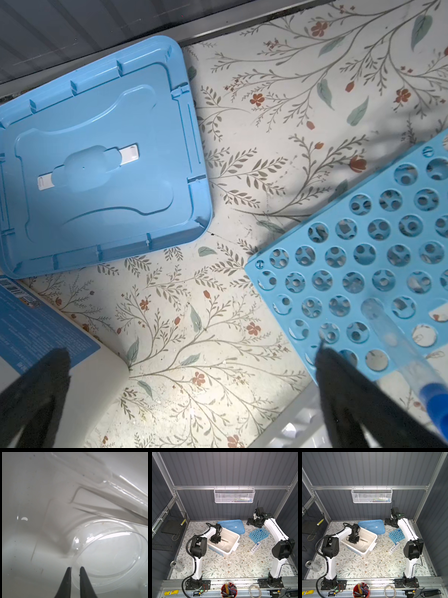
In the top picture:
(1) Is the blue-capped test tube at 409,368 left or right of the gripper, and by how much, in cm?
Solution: right 11.9 cm
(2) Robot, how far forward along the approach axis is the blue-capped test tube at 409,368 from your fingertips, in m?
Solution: 0.024 m
